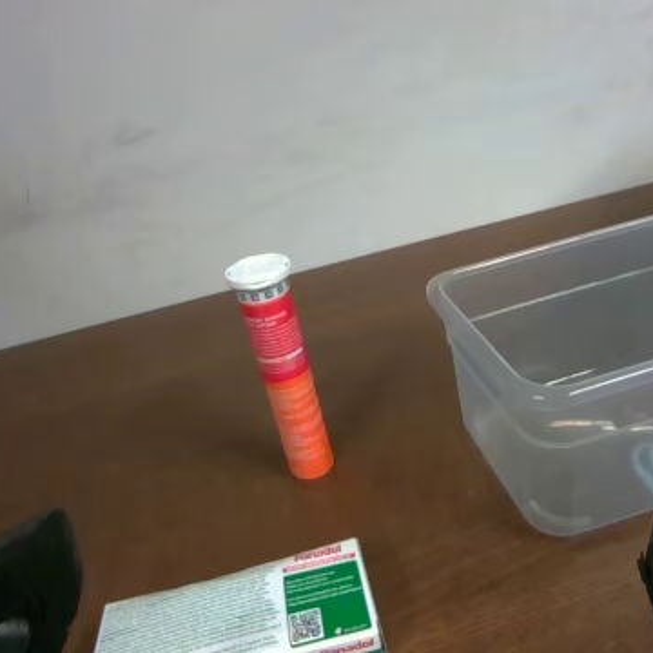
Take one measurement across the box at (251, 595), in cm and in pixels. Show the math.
Real size ≈ 10.7 cm
Edges: (140, 595), (372, 595)
Size in the image = 372 - 140 = 232 px
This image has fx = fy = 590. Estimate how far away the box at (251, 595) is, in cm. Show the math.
Distance from the camera = focal length × real size / size in the image = 590 × 10.7 / 232 = 27.2 cm
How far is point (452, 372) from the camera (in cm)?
43.1
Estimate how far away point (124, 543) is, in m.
0.339
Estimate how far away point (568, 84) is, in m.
0.623
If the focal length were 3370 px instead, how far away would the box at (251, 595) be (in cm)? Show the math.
Distance from the camera = focal length × real size / size in the image = 3370 × 10.7 / 232 = 155.4 cm
